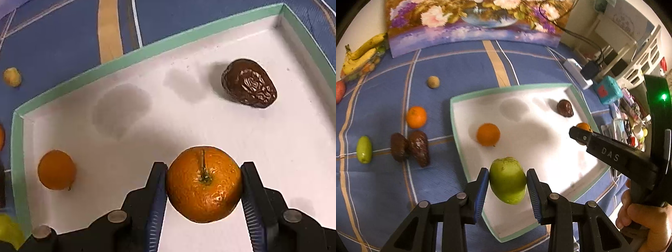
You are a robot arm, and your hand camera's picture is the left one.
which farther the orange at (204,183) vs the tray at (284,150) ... the tray
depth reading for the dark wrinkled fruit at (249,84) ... 7.2 in
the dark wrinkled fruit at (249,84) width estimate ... 1.7 in
